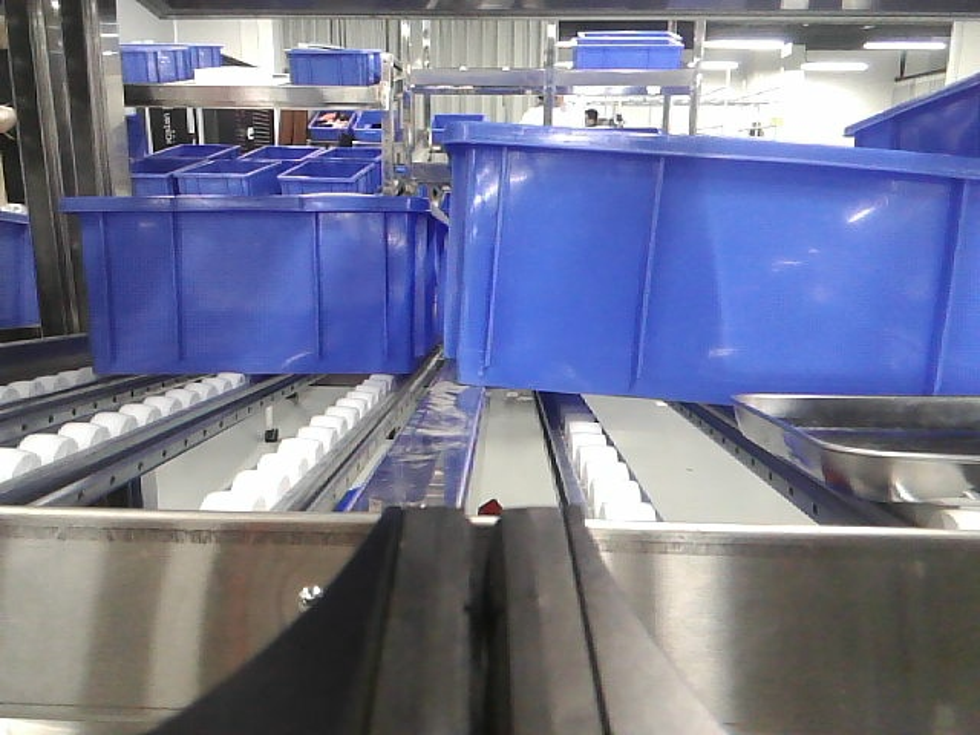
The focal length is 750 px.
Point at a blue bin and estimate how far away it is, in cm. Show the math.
Pixel: (699, 268)
Edges: (704, 402), (720, 139)
Size in the image = sqrt((720 - 704)^2 + (402 - 139)^2) = 263 px
Actual size: about 17.1 cm
Distance from the camera = focal length * actual size / size in the image = 750 * 17.1 / 263 = 48.8 cm
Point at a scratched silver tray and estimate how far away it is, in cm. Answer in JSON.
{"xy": [907, 435], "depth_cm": 47.5}
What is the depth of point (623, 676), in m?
0.071
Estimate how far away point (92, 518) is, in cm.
23.5
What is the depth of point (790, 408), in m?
0.479
